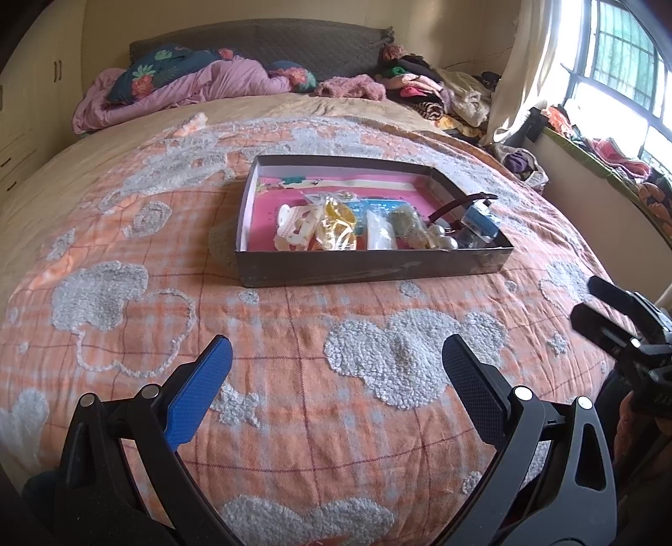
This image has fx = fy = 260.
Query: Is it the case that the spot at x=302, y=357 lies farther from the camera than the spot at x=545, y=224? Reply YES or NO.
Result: NO
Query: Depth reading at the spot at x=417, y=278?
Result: Estimated at 25.1 centimetres.
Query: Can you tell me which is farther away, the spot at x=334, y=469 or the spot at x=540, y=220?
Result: The spot at x=540, y=220 is farther.
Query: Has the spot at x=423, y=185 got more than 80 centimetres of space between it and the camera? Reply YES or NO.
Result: NO
